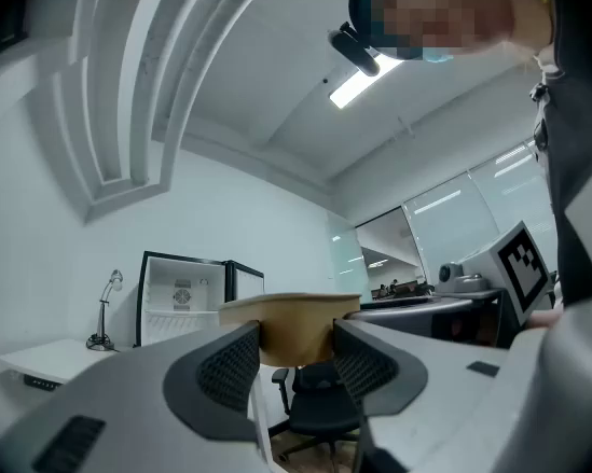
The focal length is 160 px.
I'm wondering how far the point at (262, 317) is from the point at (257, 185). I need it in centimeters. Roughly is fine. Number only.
182
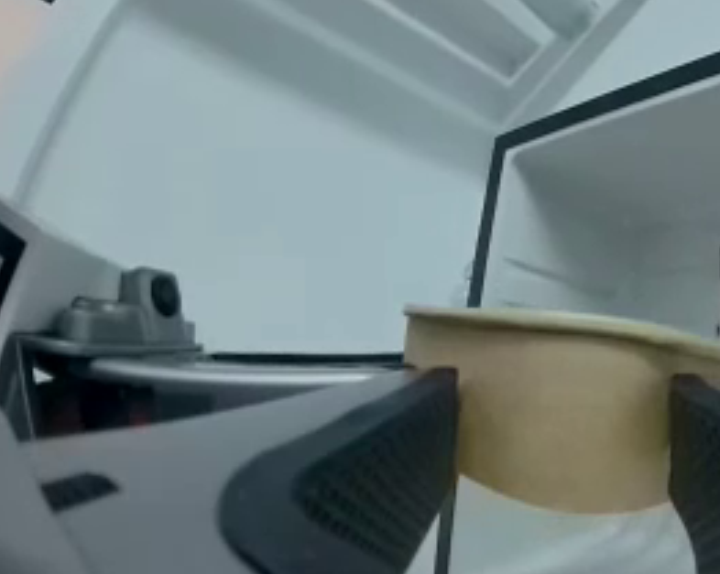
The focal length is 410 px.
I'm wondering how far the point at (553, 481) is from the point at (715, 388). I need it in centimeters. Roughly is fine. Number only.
4
